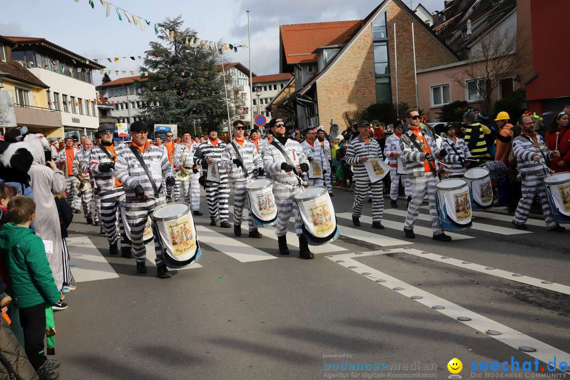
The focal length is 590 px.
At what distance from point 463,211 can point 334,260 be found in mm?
2264

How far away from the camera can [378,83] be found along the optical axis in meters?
42.6

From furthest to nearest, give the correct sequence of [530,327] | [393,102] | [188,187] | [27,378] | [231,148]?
[393,102]
[188,187]
[231,148]
[530,327]
[27,378]

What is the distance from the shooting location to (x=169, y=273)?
7832 mm

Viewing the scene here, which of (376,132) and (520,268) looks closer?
(520,268)

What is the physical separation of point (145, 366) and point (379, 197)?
23.6 ft

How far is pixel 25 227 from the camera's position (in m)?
4.54

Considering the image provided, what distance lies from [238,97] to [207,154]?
60.3m

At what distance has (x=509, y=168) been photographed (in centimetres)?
1124

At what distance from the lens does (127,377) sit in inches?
175

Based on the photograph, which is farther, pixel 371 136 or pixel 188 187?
pixel 188 187

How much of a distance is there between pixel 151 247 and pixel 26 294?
19.4ft

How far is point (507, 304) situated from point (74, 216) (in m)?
13.6

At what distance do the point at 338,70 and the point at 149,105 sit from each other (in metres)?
28.9

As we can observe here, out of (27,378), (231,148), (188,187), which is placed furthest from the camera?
(188,187)

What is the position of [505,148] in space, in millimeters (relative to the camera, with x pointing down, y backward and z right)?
(-827, -11711, 4397)

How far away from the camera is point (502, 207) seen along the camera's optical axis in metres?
12.6

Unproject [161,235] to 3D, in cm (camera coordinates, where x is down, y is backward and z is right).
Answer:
(57, -745, -157)

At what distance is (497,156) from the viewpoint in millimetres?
11883

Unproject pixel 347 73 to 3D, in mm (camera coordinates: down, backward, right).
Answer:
(-8267, -41688, 4405)

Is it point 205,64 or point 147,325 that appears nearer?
point 147,325

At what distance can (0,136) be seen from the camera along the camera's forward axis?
1055cm

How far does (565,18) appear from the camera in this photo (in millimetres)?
21688
